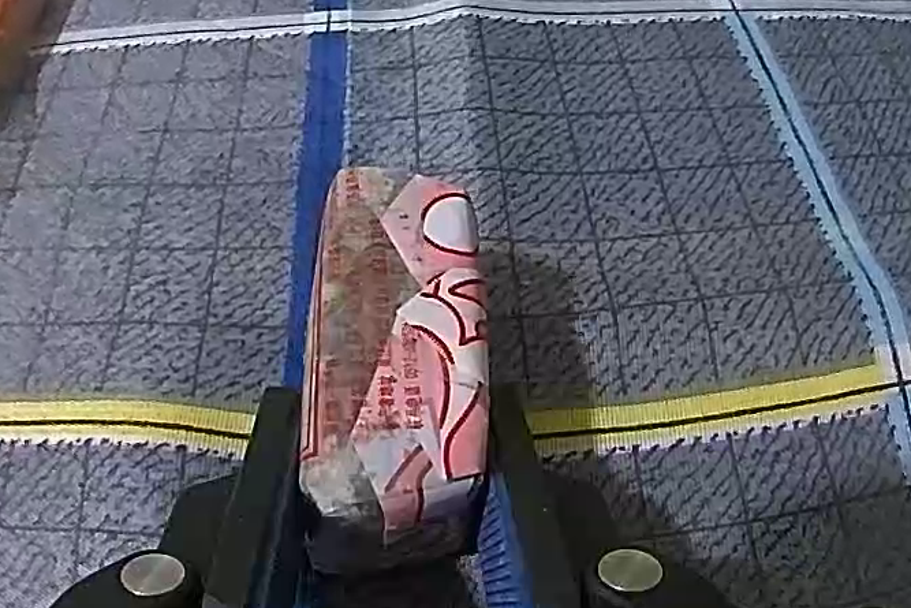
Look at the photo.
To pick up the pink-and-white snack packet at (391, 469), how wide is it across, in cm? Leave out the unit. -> 2.2
